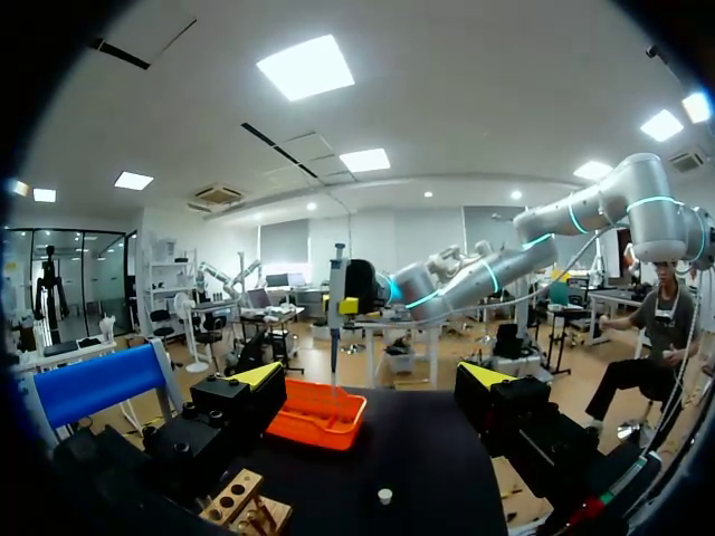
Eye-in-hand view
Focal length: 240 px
Q1. Quick one: depth of the spot at (409, 245)? Round it. Use a full sentence.
A1. The spot at (409, 245) appears at a camera distance of 5.1 metres.

Q2. Quick one: depth of the spot at (472, 321)? Round it. Use a full sentence.
A2. The spot at (472, 321) appears at a camera distance of 4.5 metres.

Q3. Quick one: depth of the spot at (279, 285)? Round it. Use a full sentence.
A3. The spot at (279, 285) appears at a camera distance of 5.7 metres.

